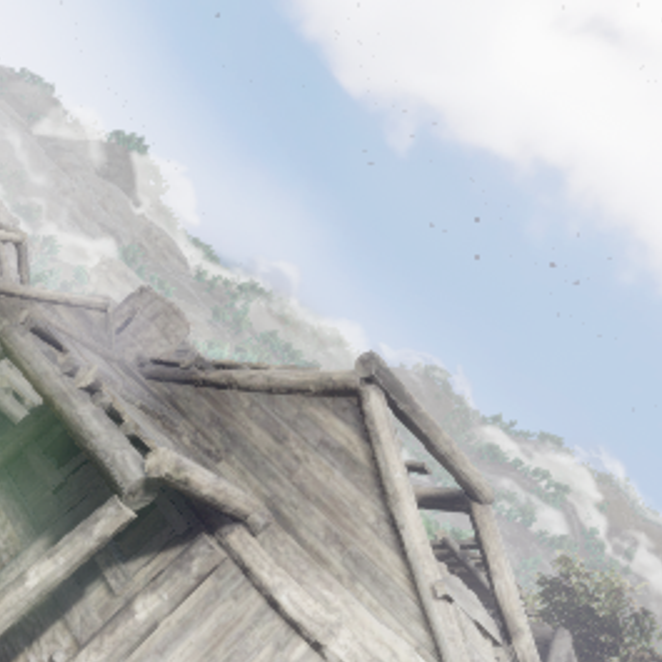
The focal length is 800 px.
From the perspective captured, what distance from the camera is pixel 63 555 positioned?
32.7ft

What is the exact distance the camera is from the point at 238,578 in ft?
38.3

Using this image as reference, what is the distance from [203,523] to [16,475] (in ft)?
13.3

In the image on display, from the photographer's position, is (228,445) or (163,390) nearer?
(228,445)

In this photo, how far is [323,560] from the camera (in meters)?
11.6

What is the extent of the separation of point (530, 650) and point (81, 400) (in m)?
8.59

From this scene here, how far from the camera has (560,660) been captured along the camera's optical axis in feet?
73.1

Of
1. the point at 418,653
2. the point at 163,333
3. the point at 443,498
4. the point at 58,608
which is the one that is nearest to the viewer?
the point at 418,653

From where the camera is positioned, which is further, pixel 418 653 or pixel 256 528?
pixel 256 528

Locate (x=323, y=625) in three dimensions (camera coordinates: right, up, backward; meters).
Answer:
(-0.20, -3.75, -10.77)

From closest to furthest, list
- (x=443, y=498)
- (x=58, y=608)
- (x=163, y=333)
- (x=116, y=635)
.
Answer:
(x=116, y=635)
(x=58, y=608)
(x=443, y=498)
(x=163, y=333)

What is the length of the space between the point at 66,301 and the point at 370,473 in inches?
590

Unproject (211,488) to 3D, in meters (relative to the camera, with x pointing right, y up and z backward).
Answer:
(-1.74, -2.14, -11.17)

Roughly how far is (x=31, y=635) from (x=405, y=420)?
6.70 m

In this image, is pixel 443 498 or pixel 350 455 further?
pixel 443 498

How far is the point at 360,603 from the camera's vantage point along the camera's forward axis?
1098 centimetres

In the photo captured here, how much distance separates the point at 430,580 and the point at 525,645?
15.2ft

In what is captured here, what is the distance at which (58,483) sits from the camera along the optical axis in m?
13.4

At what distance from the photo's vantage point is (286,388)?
13.1 meters

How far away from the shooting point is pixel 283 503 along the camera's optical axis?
1223 cm

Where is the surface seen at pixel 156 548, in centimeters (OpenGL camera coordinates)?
(-275, -327, -1221)

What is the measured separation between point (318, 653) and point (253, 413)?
3.92 metres

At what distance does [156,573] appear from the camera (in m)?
12.0
